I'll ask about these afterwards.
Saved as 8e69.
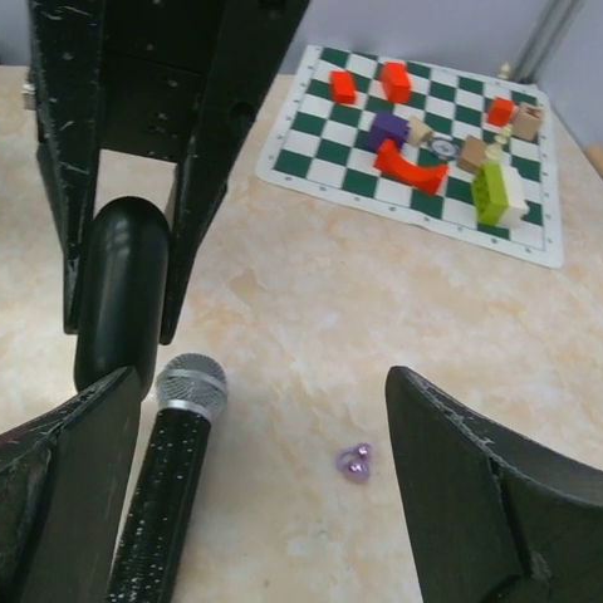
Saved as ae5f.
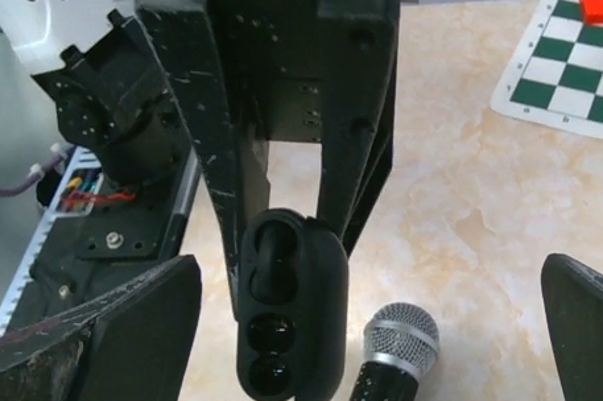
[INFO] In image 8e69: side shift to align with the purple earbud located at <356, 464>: 60 mm right
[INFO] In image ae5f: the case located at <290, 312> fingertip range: 50 mm
